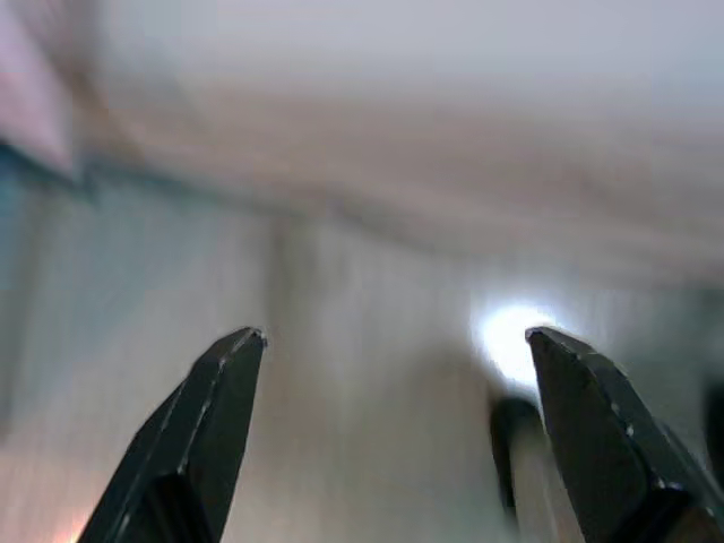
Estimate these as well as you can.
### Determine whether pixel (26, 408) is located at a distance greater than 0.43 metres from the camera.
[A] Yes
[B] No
A

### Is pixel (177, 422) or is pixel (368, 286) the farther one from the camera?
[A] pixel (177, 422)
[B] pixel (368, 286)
B

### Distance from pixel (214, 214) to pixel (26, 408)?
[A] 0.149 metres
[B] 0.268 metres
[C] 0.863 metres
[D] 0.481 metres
D

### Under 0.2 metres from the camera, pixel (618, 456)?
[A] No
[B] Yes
B

